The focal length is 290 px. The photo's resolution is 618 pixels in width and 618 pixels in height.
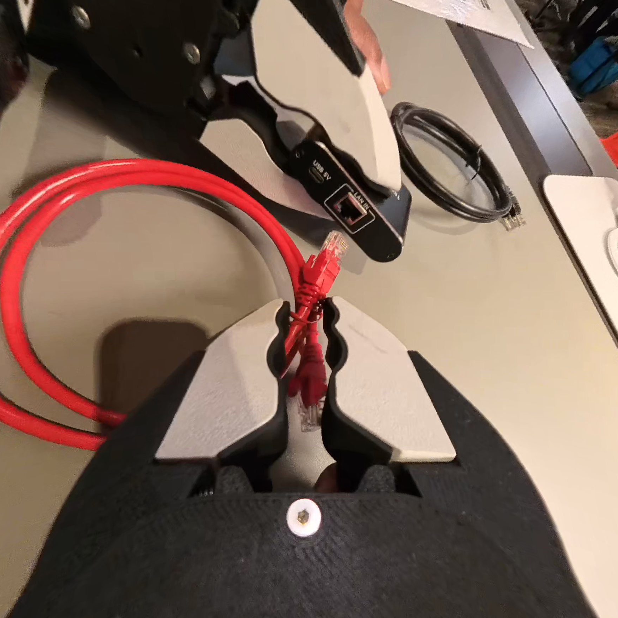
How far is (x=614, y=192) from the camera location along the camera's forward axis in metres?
0.341

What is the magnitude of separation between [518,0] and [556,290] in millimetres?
4614

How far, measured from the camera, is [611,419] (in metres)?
0.218

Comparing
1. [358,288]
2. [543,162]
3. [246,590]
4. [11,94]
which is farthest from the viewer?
[543,162]

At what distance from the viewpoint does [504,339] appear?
0.699 feet

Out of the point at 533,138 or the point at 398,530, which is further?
the point at 533,138

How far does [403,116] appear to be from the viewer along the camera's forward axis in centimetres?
21.7

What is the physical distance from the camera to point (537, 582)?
0.143ft

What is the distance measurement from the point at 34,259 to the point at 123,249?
0.037 metres

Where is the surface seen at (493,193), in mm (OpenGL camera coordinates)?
(163, 101, -255)

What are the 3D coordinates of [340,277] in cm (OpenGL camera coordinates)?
(2.0, 2.0, -18.7)

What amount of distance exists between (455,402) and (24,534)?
16.0 centimetres

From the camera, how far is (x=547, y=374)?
21.4 cm

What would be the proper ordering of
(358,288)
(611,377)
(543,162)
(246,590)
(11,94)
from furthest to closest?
1. (543,162)
2. (611,377)
3. (358,288)
4. (11,94)
5. (246,590)

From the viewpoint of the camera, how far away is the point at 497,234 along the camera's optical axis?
0.830 feet

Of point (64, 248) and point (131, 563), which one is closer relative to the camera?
point (131, 563)

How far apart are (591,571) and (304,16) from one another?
1.054 feet

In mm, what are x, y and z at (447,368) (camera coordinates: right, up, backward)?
(92, -40, -188)

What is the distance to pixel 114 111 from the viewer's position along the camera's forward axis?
0.178 metres

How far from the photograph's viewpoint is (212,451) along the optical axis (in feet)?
0.208

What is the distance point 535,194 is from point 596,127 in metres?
3.663

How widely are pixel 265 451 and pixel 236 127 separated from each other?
5.48 inches

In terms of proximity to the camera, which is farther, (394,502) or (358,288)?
(358,288)
